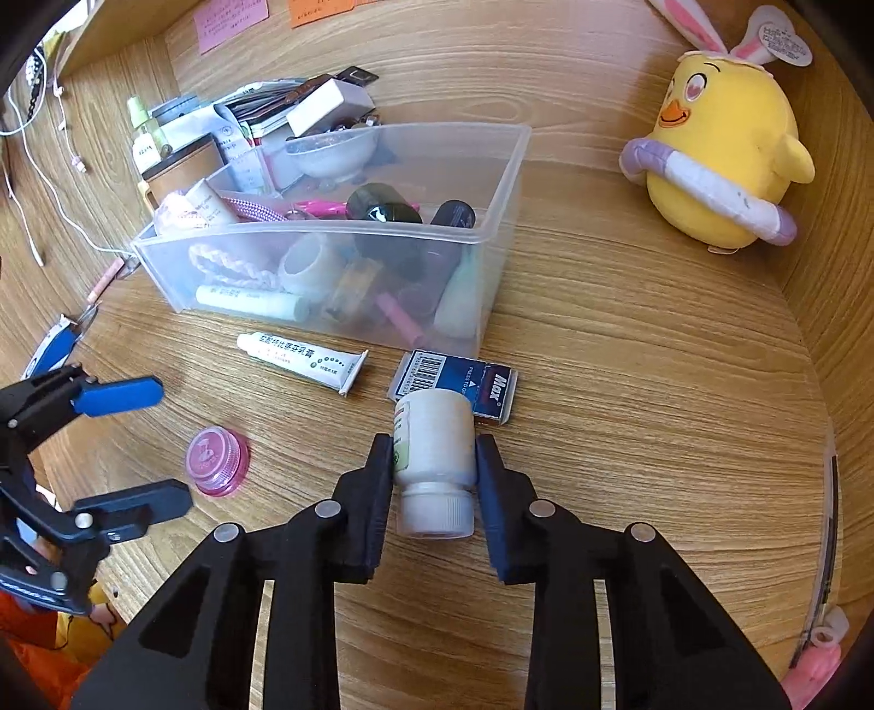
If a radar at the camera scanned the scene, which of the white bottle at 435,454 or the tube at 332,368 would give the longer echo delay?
the tube
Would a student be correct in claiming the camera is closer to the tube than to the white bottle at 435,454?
no
